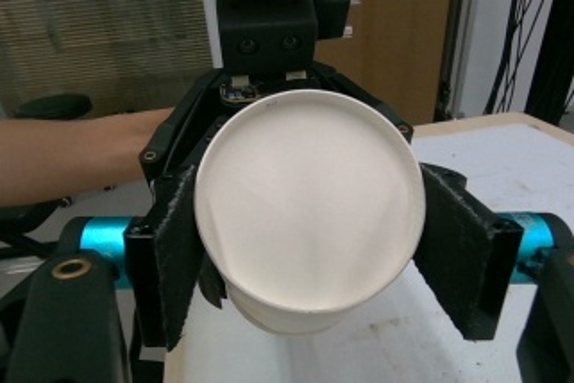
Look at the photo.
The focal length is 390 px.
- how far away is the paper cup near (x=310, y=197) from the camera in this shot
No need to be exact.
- Approx. 10 cm.
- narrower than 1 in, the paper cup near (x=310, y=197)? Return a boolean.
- False
